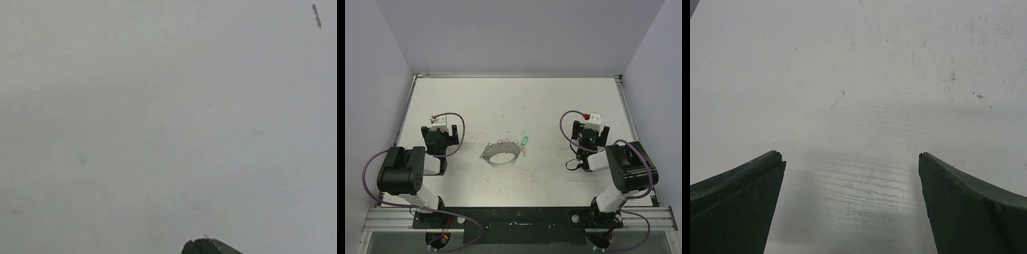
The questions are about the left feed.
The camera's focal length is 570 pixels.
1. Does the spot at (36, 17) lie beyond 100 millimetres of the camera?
yes
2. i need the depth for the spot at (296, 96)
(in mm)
266 millimetres
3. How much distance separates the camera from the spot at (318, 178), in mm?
248 millimetres
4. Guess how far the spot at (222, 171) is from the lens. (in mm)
231 millimetres
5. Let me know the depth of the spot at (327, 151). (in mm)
257 millimetres
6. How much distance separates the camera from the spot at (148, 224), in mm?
207 millimetres
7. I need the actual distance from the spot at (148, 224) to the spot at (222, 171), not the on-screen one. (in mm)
40 millimetres
